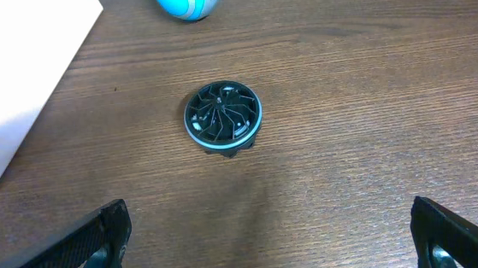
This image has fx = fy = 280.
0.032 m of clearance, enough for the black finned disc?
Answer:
no
